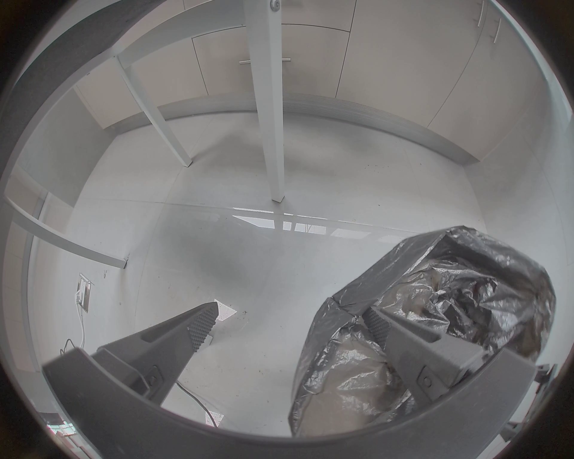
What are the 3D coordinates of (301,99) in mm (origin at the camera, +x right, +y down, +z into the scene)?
(50, -477, 463)

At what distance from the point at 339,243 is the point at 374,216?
132mm

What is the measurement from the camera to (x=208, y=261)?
329 mm

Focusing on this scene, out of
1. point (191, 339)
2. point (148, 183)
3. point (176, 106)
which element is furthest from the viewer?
point (176, 106)

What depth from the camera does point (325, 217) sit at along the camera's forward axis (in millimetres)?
374

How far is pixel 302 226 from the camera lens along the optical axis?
0.365 m

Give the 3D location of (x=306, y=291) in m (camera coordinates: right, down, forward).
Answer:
(0.039, 0.131, 0.313)

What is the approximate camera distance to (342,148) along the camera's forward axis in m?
0.467

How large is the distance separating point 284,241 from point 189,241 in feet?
0.777

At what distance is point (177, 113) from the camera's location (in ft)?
1.685

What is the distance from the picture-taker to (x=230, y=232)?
0.355m

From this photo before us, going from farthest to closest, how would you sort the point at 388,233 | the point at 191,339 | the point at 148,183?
the point at 148,183 → the point at 388,233 → the point at 191,339

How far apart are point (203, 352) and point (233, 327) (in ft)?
0.322

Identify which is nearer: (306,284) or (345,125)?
(306,284)

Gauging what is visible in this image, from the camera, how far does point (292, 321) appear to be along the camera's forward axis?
0.290 metres

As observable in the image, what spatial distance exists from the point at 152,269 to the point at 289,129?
1.997 ft

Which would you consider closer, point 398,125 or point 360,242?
point 360,242

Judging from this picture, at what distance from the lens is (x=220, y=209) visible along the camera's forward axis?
1.232ft

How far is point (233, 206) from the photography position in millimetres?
380

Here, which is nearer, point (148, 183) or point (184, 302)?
point (184, 302)

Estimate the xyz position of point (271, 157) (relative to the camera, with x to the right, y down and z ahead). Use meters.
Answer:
(-0.029, -0.123, 0.248)

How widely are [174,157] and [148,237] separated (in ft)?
0.972

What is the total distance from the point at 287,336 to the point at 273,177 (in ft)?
1.072
